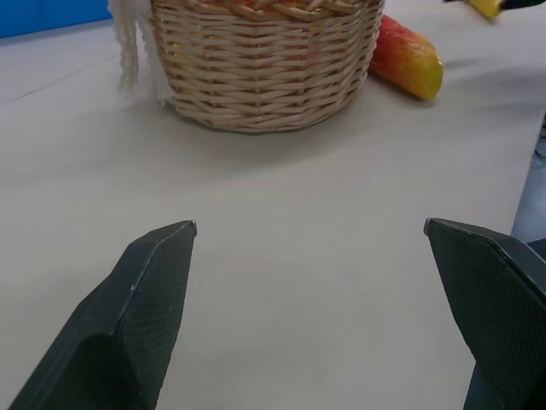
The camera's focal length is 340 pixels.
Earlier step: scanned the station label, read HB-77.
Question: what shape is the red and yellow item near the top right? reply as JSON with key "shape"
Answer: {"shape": "elongated oval"}

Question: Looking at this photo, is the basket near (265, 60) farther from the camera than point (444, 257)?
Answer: yep

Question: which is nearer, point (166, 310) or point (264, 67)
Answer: Looks like point (166, 310).

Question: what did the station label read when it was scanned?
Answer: The station label read HB-77.

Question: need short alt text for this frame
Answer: A gripper's two dark fingers over a white table with a wicker basket and a red-yellow fruit at the far side.

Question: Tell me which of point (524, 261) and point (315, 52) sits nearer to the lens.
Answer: Point (524, 261) is closer.

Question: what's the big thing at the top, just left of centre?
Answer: a woven wicker basket

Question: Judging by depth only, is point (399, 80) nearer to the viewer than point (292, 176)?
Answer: nope

